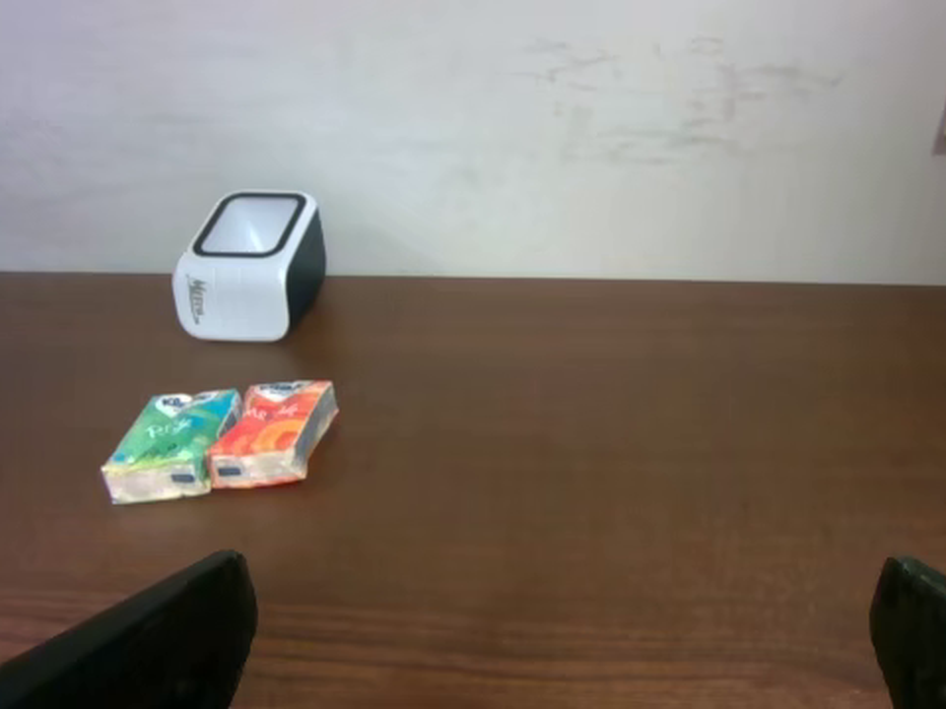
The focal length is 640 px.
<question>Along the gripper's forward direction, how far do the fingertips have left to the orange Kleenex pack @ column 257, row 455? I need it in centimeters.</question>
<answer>22.1 cm.</answer>
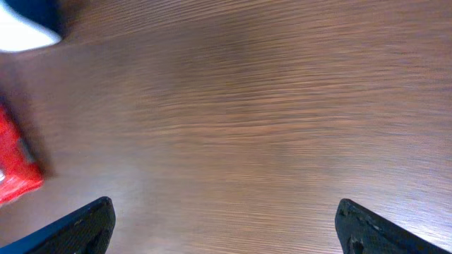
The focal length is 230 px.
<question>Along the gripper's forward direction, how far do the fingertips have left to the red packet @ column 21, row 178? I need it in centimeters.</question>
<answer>12.9 cm.</answer>
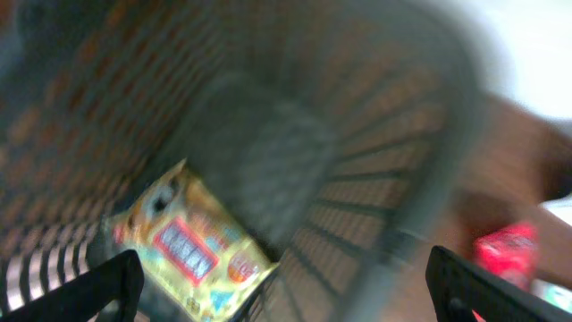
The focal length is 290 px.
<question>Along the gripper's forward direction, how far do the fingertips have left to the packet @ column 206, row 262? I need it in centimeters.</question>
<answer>21.2 cm.</answer>
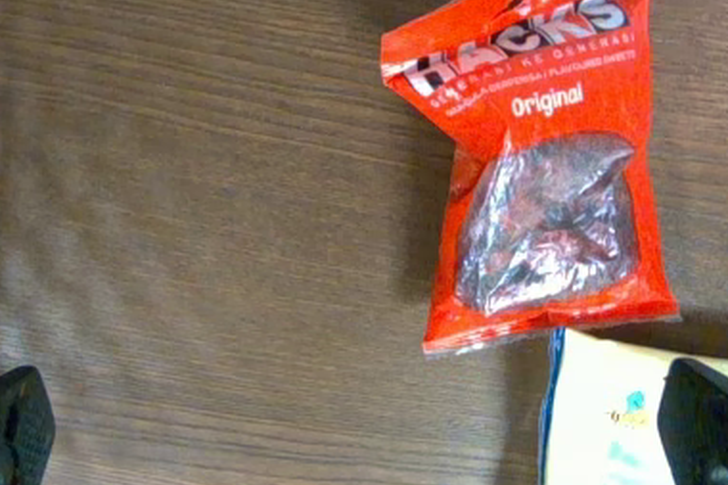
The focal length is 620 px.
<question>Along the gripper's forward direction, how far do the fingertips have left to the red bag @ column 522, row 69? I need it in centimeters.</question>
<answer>14.8 cm.</answer>
